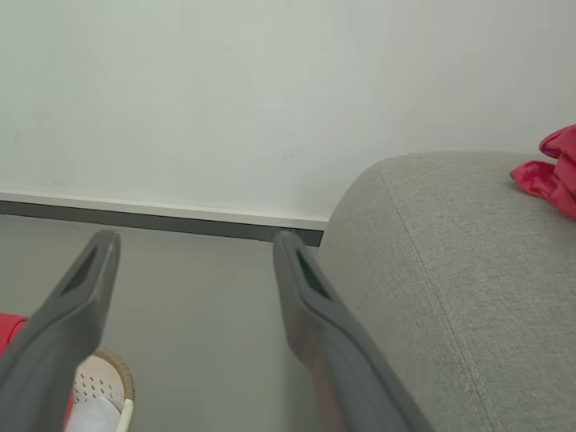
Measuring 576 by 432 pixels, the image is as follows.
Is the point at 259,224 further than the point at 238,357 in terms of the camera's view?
Yes

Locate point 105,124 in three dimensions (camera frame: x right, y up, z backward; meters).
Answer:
(-0.347, 0.179, -0.704)

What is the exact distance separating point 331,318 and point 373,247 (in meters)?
0.33

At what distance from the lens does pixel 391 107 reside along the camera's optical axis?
0.71m

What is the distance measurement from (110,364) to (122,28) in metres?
0.53

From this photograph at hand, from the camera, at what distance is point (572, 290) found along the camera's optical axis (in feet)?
0.97

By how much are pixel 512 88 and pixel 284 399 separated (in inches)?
23.72

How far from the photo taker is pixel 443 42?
25.79 inches

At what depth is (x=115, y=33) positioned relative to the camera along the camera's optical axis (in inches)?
24.27

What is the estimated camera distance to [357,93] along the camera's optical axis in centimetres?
69.6

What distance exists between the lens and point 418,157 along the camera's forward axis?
490 millimetres

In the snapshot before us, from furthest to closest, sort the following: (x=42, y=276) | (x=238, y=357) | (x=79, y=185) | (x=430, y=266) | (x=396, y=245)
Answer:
(x=79, y=185), (x=42, y=276), (x=238, y=357), (x=396, y=245), (x=430, y=266)

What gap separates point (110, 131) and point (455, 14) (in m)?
0.61

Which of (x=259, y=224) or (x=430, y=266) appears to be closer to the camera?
(x=430, y=266)

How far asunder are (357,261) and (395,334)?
0.347 feet

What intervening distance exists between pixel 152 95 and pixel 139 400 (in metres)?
0.51

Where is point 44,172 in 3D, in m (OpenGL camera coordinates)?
(-0.517, 0.096, -0.756)

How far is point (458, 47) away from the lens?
0.66 meters

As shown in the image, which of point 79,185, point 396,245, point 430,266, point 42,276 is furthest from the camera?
point 79,185

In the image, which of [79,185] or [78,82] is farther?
[79,185]

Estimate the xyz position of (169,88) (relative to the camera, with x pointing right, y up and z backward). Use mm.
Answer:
(-210, 228, -674)

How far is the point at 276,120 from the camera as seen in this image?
715 mm

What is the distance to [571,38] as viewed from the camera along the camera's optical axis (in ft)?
2.16
